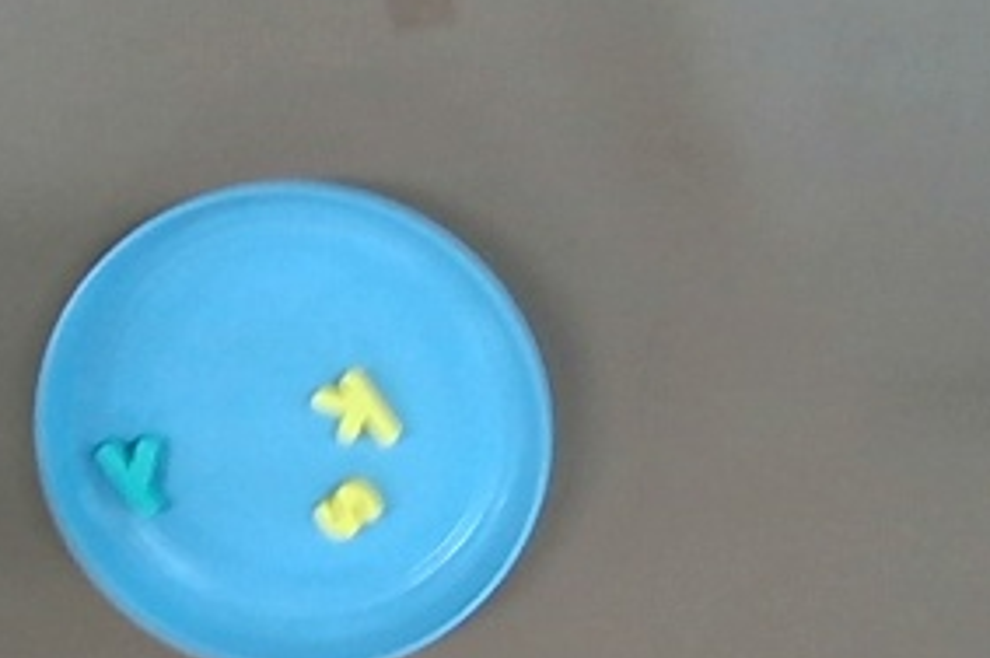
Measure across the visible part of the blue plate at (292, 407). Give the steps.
Actual span ≈ 19.9 cm
Opposite edges: (36, 428), (550, 428)
Apparent span = 550 - 36 = 514 px
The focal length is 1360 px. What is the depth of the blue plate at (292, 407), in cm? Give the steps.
Depth = focal length × actual span / apparent span = 1360 × 19.9 / 514 = 52.7 cm
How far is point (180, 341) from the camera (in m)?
0.531
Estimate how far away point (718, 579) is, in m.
0.557
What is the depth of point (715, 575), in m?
0.557
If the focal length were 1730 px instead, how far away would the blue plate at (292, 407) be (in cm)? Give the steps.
Depth = focal length × actual span / apparent span = 1730 × 19.9 / 514 = 67.0 cm
